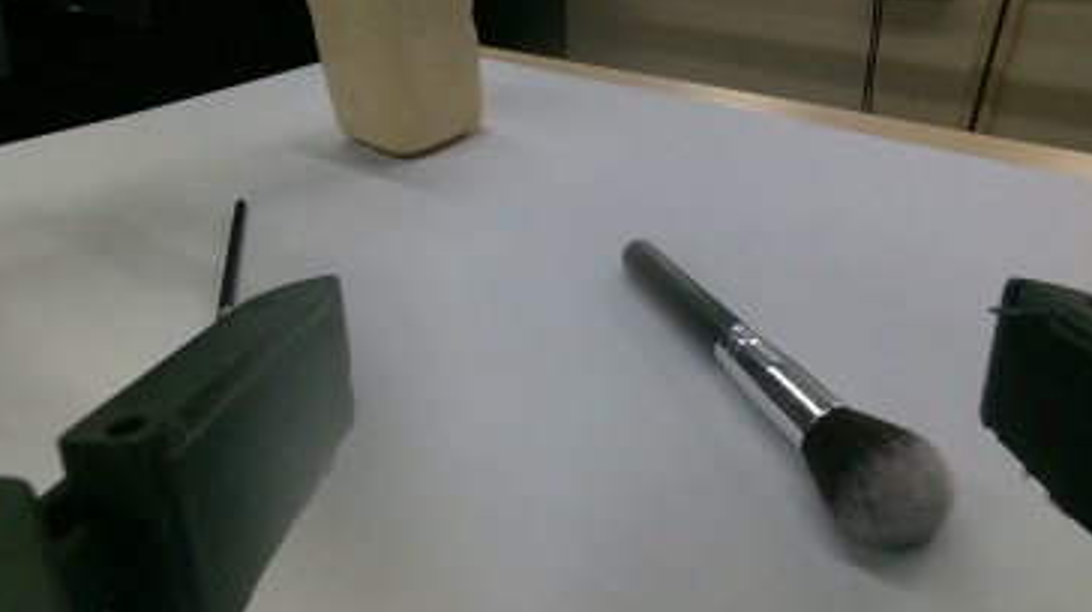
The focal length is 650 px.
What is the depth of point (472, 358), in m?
0.249
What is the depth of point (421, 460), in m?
0.208
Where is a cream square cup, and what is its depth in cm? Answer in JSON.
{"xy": [391, 7], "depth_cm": 36.9}
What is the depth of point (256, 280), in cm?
30.2
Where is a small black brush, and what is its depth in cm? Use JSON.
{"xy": [883, 475], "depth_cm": 16.8}
